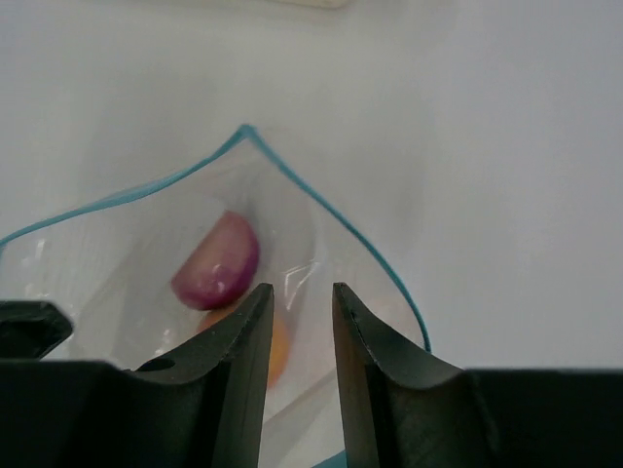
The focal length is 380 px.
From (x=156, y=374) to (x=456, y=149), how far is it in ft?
1.144

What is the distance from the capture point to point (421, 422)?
0.048 meters

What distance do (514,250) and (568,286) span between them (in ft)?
0.209

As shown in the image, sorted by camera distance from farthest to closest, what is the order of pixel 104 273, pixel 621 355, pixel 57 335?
pixel 621 355 > pixel 104 273 > pixel 57 335

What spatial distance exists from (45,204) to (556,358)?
483 mm

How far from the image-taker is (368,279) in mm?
344

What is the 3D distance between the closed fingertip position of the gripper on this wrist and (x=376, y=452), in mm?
86

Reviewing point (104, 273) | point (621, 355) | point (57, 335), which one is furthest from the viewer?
point (621, 355)

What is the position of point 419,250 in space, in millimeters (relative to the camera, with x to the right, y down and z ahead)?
(98, 12, 349)

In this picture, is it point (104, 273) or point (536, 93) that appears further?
point (536, 93)

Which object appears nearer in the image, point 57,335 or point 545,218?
point 57,335

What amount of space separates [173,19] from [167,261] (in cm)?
21.9

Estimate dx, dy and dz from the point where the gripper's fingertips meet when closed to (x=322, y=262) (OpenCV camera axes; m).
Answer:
(0.014, 0.003, 0.193)

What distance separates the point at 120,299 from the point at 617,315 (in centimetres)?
45.9

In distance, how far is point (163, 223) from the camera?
1.097 ft

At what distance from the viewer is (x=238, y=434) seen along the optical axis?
0.076 metres

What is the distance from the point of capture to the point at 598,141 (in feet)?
1.198

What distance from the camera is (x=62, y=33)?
0.335m

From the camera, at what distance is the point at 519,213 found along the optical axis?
1.170ft

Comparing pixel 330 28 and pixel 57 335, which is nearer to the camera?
pixel 57 335

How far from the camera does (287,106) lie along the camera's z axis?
34.6cm

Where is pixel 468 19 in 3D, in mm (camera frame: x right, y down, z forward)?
(151, -209, 361)

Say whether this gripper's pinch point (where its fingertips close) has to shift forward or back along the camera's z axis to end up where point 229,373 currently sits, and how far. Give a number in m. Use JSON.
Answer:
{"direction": "back", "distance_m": 0.081}

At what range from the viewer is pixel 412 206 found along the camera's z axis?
1.148 ft

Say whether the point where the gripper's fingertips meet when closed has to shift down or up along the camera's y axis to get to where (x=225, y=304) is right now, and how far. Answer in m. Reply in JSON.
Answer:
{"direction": "down", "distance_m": 0.034}

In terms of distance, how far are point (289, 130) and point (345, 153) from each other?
0.179 ft

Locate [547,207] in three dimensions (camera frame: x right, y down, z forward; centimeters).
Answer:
(22.4, -2.9, 35.9)
